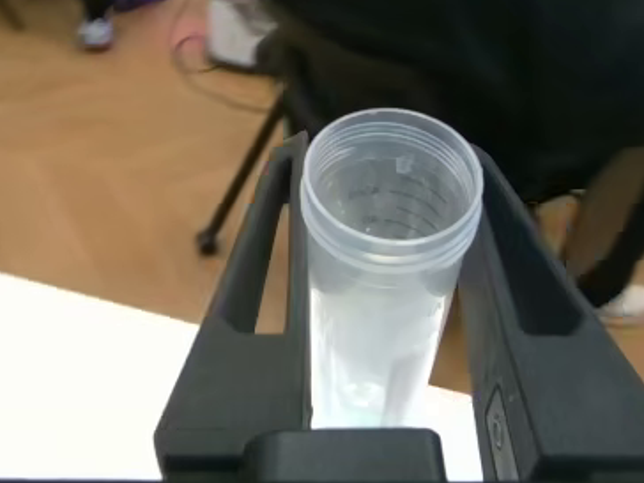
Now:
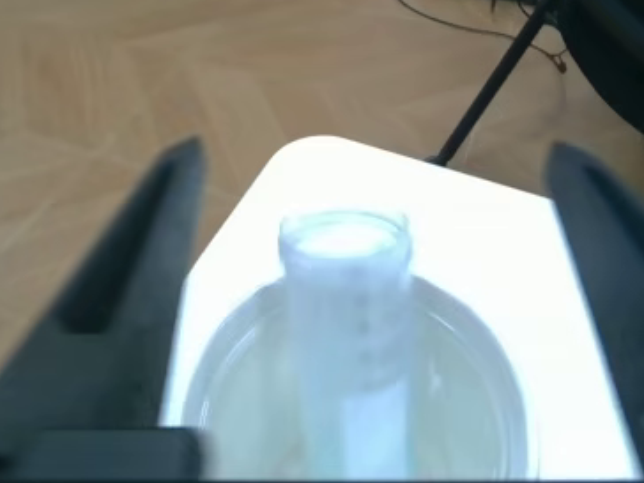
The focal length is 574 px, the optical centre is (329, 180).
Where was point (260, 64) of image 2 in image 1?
[46, 146]
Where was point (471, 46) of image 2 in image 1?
[251, 125]
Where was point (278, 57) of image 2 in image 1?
[65, 138]
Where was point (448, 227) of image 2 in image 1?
[21, 334]
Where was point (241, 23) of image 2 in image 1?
[29, 105]
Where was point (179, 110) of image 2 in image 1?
out of view
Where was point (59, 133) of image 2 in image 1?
out of view
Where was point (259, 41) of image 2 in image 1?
[46, 123]
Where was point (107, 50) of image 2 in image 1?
out of view
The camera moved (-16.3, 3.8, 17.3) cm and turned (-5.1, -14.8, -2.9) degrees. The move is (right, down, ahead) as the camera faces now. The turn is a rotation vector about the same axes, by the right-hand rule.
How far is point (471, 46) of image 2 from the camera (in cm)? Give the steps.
In image 1: (251, 125)
Lens distortion: small
Without the rotation = (251, 125) rotated by (5.1, 14.8, 2.9) degrees = (404, 73)
Shift in x = 404 - 471 = -67 px
Pixels from centre = 404 - 329 = 75 px
Depth = (focal length * move right - pixels from centre * move ahead) / shift = (574 * (-16.3) - 75 * 17.3) / (-67) = (-9356.2 - 1297.5) / (-67) = -10653.7 / (-67) = 159.0 cm
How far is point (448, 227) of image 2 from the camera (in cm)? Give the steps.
In image 1: (21, 334)
Lens distortion: small
Without the rotation = (21, 334) rotated by (5.1, 14.8, 2.9) degrees = (190, 258)
Shift in x = 190 - 448 = -258 px
Pixels from centre = 190 - 329 = -139 px
Depth = (focal length * move right - pixels from centre * move ahead) / shift = (574 * (-16.3) - (-139) * 17.3) / (-258) = (-9356.2 - (-2404.7)) / (-258) = -6951.5 / (-258) = 26.9 cm
